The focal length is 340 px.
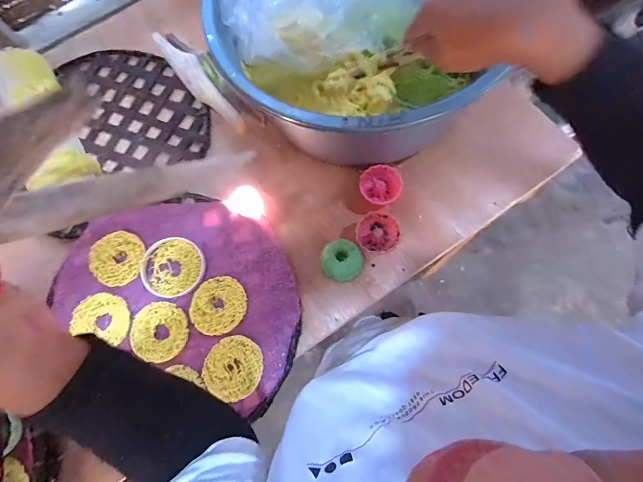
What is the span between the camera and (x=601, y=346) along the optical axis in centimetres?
22.1

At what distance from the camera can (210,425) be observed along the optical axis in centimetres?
33.9

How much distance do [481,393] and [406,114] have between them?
0.27 m

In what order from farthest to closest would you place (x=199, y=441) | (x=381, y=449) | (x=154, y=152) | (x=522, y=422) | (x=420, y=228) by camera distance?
(x=154, y=152)
(x=420, y=228)
(x=199, y=441)
(x=381, y=449)
(x=522, y=422)

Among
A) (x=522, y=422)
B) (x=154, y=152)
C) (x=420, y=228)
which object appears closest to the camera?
(x=522, y=422)

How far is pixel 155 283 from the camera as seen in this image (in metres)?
0.49

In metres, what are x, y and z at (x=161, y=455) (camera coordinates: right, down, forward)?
(-0.142, 0.189, 0.300)

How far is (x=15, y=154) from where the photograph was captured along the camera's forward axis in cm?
12.3

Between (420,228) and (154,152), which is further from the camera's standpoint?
(154,152)

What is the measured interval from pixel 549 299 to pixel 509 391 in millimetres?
1300

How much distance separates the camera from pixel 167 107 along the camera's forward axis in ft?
1.94

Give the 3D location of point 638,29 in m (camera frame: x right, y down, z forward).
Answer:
(0.771, -0.514, 0.824)

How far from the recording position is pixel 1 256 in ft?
1.84

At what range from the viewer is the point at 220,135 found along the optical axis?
567mm

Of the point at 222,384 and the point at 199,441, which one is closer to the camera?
the point at 199,441

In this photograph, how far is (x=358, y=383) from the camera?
33.9cm

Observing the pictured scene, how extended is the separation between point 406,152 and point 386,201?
3.63 inches

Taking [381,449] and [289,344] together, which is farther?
[289,344]

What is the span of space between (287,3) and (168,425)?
0.52m

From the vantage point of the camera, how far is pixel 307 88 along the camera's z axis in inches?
19.36

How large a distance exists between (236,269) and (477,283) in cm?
115.0

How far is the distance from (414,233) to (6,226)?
44.0 centimetres

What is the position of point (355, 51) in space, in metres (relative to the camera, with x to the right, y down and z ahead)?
(0.047, -0.264, 0.470)
